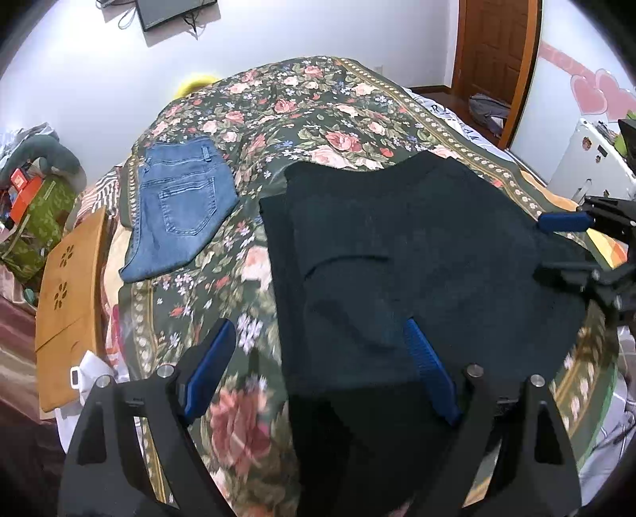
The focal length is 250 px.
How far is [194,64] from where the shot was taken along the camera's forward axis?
2.907ft

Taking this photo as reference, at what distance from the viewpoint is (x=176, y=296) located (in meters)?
0.313

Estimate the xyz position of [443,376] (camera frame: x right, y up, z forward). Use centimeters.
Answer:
(4.2, -4.0, 6.8)

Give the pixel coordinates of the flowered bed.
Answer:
(318,103)

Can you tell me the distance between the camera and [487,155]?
361 mm

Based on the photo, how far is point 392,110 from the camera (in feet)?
1.515

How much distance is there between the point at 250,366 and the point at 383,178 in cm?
18.9

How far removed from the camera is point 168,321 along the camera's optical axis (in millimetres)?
283

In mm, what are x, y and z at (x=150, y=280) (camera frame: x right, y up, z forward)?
(-265, -37, 319)

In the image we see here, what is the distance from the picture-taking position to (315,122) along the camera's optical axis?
0.357 meters

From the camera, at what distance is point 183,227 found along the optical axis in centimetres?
37.9

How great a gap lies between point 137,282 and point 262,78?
0.631m

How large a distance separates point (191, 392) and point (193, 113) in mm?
700

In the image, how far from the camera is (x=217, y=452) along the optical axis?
0.111 m

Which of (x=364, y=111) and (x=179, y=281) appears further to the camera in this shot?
(x=364, y=111)

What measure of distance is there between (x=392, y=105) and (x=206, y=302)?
0.538 metres

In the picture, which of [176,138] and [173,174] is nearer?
[173,174]

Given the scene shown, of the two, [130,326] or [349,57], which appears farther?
[349,57]

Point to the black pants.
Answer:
(417, 247)
